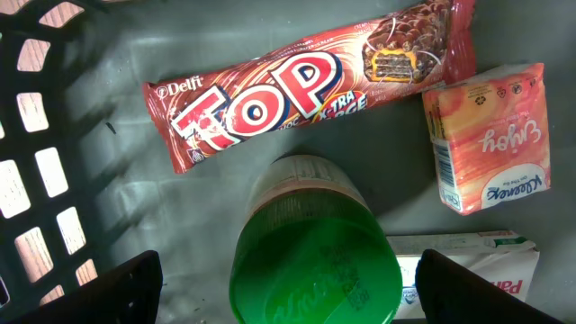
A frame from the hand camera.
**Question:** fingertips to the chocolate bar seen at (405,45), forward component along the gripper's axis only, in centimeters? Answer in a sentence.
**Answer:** Depth-wise, along the approach, the chocolate bar seen at (405,45) lies in front of the fingers by 9.1cm.

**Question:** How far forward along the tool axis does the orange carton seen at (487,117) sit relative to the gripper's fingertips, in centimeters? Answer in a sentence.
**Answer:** Depth-wise, along the approach, the orange carton seen at (487,117) lies in front of the fingers by 7.2cm.

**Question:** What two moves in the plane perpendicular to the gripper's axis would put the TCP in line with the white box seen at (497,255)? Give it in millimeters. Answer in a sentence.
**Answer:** To center the white box seen at (497,255) on the tool axis, the gripper moves 130mm right and 59mm down.

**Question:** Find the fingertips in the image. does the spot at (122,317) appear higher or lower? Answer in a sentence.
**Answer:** In the image, the spot at (122,317) appears lower than the fingertips.

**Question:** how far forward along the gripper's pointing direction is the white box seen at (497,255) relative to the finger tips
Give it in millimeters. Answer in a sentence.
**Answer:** Measured along the approach axis, the fingertips are short of the white box seen at (497,255) by 66mm.

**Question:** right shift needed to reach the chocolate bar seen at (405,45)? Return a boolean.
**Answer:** True

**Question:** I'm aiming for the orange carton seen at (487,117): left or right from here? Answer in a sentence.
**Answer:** Horizontally, the orange carton seen at (487,117) is offset from the gripper to the right.

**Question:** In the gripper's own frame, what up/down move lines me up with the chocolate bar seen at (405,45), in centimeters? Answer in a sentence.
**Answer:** The up/down move of the end effector in its own frame that lines it up with the chocolate bar seen at (405,45) is 6.0cm up.

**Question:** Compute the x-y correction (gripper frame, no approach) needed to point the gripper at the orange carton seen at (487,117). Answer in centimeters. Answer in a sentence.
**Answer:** To line the gripper up with the orange carton seen at (487,117) in its own frame, it should move 10.1cm right and 2.8cm up.

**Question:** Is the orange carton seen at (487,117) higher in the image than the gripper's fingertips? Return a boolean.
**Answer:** True.

